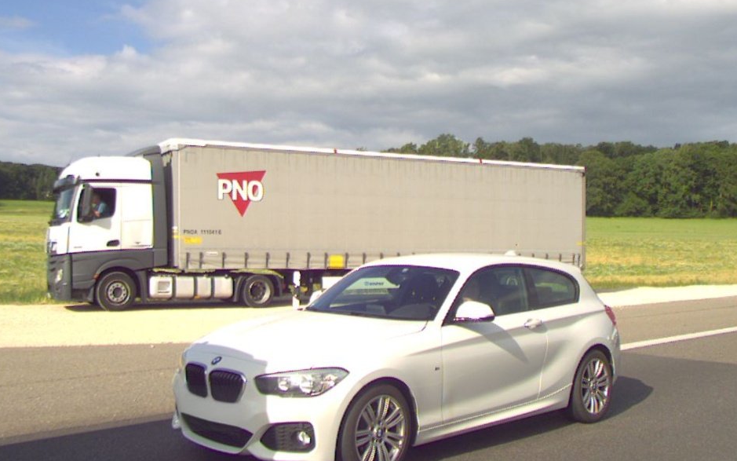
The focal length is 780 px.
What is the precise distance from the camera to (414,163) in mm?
22449

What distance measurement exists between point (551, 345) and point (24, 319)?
12685 mm

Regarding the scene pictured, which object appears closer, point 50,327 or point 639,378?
point 639,378

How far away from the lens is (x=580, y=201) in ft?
84.0

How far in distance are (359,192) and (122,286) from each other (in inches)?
270

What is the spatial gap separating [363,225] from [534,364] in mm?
15402

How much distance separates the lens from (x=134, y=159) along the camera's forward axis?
1847 centimetres

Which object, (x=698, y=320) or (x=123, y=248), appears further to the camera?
(x=123, y=248)

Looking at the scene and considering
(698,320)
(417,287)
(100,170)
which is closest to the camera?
(417,287)

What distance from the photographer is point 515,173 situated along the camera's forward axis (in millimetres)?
24282

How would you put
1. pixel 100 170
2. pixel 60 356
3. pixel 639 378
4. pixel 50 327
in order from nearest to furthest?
1. pixel 639 378
2. pixel 60 356
3. pixel 50 327
4. pixel 100 170

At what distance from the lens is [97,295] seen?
1806 centimetres

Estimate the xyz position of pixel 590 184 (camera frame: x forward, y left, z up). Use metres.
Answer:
(25.60, -7.00, 1.43)

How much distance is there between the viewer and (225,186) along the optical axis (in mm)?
19427

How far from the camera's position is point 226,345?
5.23 meters

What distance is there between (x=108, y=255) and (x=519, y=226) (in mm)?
12449

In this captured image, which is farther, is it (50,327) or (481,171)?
(481,171)

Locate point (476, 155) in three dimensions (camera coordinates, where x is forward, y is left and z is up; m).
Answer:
(23.53, -3.15, 2.12)

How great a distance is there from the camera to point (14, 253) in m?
54.5

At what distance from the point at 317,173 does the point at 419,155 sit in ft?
10.9

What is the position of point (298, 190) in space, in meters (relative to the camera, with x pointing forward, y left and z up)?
(20.55, 1.87, 1.02)

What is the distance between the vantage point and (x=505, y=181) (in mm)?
24044

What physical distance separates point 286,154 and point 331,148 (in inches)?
54.4
